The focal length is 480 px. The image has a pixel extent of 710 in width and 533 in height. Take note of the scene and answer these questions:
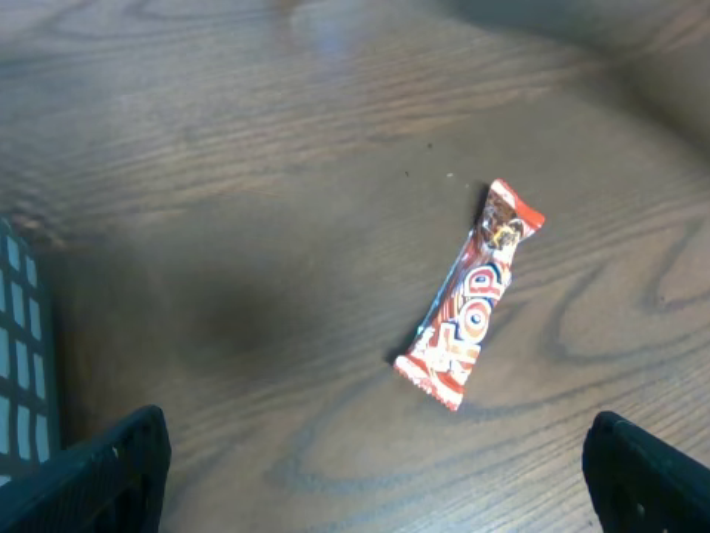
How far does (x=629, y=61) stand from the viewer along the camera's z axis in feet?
1.638

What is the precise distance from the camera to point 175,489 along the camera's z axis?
0.987ft

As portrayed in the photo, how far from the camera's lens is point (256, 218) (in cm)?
38.8

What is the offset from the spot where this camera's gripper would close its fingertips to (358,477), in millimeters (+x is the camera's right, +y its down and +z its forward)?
(-1, 102, 214)

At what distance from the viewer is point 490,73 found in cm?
47.6

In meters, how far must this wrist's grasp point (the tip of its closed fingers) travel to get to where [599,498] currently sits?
0.044

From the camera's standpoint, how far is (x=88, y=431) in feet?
1.024

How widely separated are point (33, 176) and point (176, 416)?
0.233 metres

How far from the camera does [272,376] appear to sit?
0.334 m

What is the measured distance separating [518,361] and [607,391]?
6.9 centimetres

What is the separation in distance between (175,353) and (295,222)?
5.18 inches

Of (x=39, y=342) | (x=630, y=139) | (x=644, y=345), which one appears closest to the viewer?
(x=39, y=342)

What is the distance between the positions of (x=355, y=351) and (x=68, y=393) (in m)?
0.191

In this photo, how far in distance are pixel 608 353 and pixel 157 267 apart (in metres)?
0.347

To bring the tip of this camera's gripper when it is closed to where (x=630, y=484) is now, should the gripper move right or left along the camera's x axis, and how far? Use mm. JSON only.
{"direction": "right", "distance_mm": 42}

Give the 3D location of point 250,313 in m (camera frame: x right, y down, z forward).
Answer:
(-0.075, 0.034, 0.353)

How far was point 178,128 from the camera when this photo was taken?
423 mm

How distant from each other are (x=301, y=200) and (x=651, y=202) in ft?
1.031

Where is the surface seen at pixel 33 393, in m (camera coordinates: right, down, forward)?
(-0.177, 0.070, 0.272)

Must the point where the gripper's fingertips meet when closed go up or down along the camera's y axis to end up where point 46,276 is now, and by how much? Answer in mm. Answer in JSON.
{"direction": "up", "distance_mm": 27}

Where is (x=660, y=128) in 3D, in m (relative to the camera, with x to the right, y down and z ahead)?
(0.305, -0.138, 0.460)

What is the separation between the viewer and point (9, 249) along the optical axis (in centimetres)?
29.1

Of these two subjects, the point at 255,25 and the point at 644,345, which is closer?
the point at 644,345

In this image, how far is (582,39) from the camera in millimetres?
509

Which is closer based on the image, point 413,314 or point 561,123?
point 413,314

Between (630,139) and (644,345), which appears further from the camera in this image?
(630,139)

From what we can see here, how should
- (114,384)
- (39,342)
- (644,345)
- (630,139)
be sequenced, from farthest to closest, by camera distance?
(630,139), (644,345), (114,384), (39,342)
